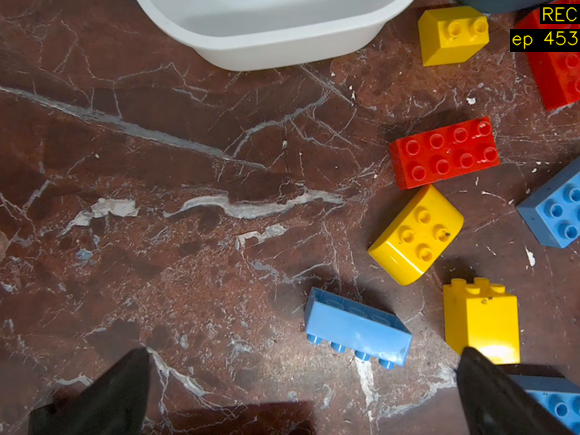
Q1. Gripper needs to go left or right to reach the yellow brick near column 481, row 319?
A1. Right

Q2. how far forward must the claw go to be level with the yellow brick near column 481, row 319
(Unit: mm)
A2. Approx. 76 mm

